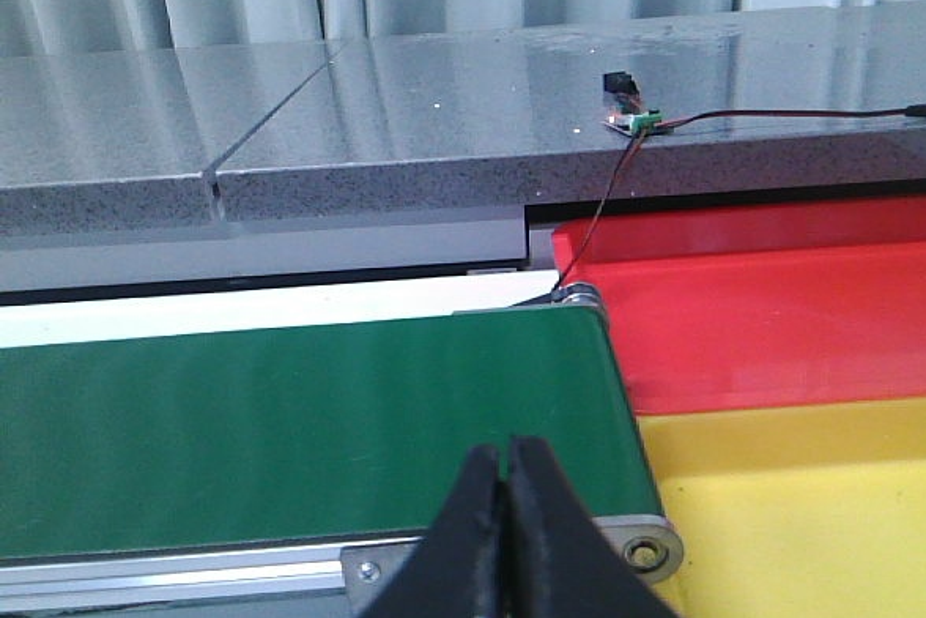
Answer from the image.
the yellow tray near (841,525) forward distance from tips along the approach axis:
0.188 m
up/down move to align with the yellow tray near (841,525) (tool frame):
Down: 0.146 m
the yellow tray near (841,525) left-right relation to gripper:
Right
